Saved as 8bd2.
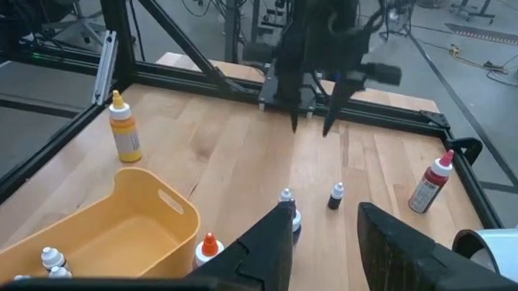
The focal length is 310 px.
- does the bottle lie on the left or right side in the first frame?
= left
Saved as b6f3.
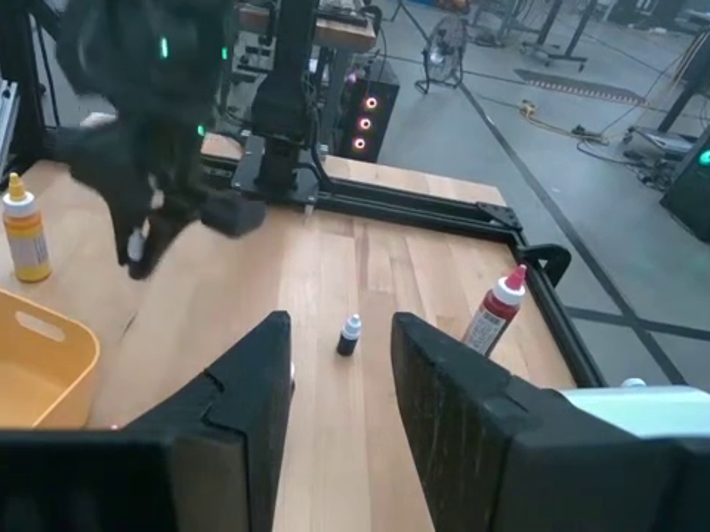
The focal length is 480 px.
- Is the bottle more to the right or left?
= left
